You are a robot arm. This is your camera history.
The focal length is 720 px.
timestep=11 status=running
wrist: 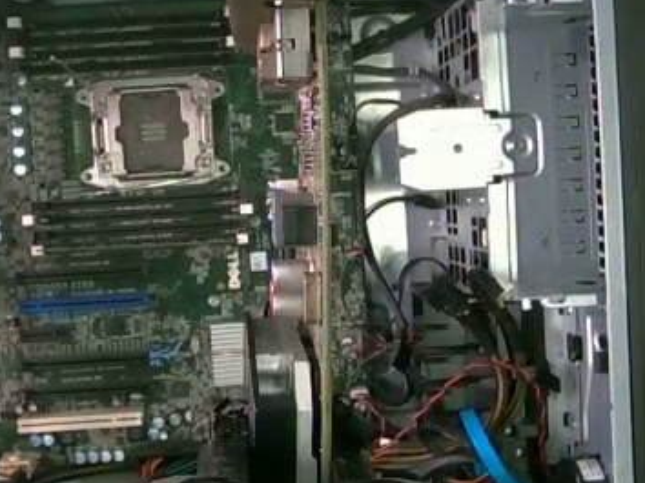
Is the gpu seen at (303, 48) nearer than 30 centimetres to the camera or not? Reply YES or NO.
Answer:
YES
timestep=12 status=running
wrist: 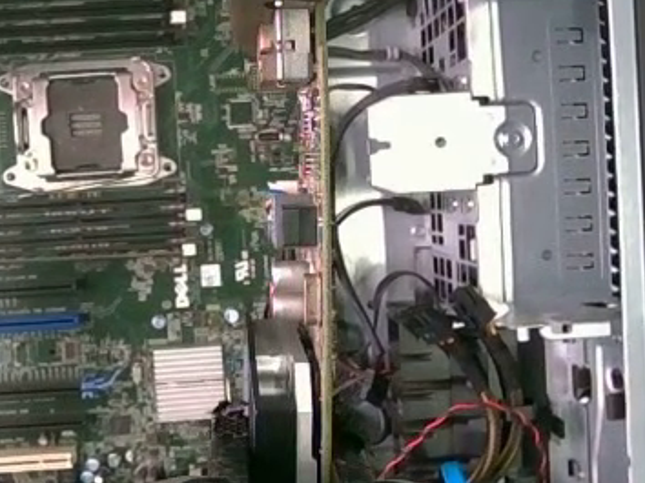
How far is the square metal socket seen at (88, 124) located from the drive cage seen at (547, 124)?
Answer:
about 25.6 centimetres
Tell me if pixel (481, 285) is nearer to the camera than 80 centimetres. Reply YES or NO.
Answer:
YES
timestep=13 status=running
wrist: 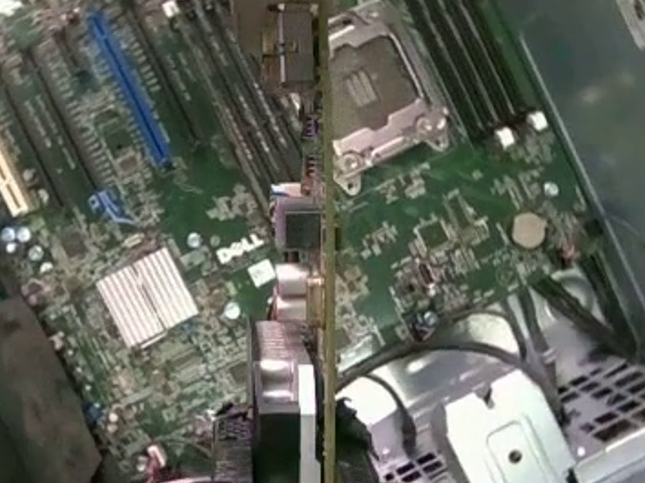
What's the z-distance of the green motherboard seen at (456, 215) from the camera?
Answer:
about 41.7 centimetres
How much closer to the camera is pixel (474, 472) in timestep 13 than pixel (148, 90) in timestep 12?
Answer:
7.5 centimetres
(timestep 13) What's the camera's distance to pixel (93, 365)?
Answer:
about 39.5 centimetres
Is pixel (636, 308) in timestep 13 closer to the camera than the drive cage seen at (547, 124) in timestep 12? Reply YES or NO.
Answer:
NO
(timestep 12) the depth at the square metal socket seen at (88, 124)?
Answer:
about 41.4 centimetres
